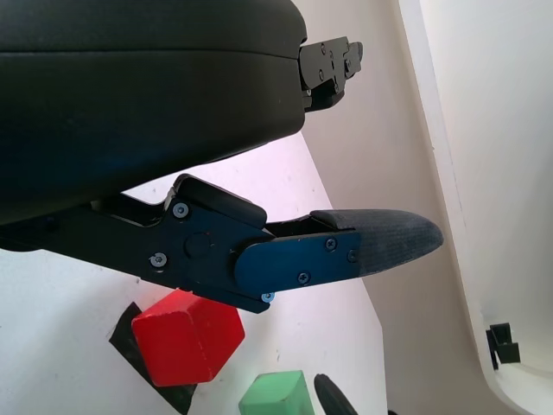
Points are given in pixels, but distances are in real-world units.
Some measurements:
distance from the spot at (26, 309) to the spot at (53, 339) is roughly 1.5 centimeters
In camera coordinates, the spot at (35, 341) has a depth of 12.2 centimeters.
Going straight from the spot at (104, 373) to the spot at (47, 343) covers 2.7 centimeters.
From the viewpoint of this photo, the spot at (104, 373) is 13.9 centimeters away.
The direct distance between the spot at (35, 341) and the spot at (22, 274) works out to 2.5 centimeters.
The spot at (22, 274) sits 12.3 centimeters from the camera.
